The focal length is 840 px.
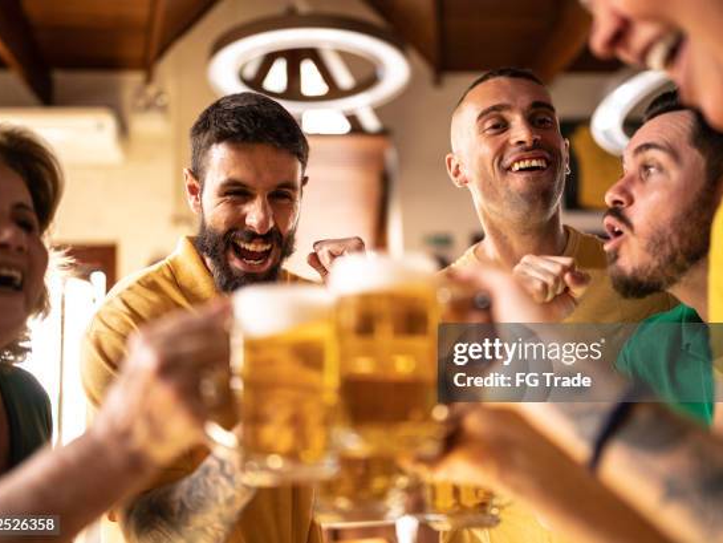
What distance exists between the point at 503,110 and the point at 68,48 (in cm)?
341

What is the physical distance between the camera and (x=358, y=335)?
0.63 m

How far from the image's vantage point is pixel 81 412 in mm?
1033

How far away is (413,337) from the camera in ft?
2.09

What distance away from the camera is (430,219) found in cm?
189

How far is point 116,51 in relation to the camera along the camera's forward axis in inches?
149

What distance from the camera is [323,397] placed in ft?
2.07

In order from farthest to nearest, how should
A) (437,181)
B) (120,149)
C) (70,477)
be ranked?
(120,149), (437,181), (70,477)

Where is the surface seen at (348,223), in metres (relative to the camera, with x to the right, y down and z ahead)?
(-0.02, -0.07, 1.29)

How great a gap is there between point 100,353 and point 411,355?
52 cm

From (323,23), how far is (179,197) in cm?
160

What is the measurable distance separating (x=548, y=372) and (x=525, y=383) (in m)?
0.03

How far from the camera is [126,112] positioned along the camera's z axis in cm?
386

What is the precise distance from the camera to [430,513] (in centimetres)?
83

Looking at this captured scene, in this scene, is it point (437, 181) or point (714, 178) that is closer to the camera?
point (714, 178)

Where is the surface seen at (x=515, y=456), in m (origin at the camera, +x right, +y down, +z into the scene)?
(0.12, 0.14, 0.65)

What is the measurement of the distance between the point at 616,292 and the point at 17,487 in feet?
2.45

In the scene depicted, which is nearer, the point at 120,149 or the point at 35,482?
the point at 35,482

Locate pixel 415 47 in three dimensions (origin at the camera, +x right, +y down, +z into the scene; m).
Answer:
(0.24, -1.00, 3.74)

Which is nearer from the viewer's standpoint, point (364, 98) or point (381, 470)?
point (381, 470)

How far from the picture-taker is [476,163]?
1.16 meters

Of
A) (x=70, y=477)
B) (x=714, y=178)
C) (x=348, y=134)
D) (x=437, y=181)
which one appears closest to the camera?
(x=70, y=477)

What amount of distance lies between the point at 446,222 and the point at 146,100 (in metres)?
1.84
